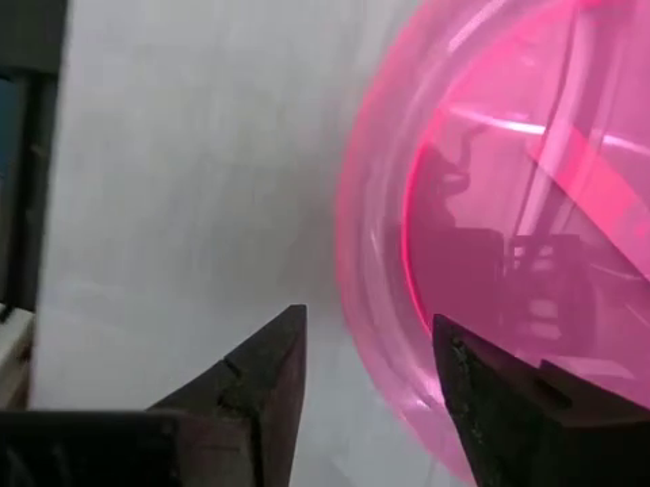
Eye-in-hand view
Operator: Along the viewing direction, how far away is pixel column 369, row 223?
Robot: 12 centimetres.
Operator: Report the depth value at pixel column 332, row 190.
Robot: 12 centimetres.
Operator: Give the 3D distance separating pixel column 539, row 310 and pixel column 222, row 183.
Robot: 9 centimetres.
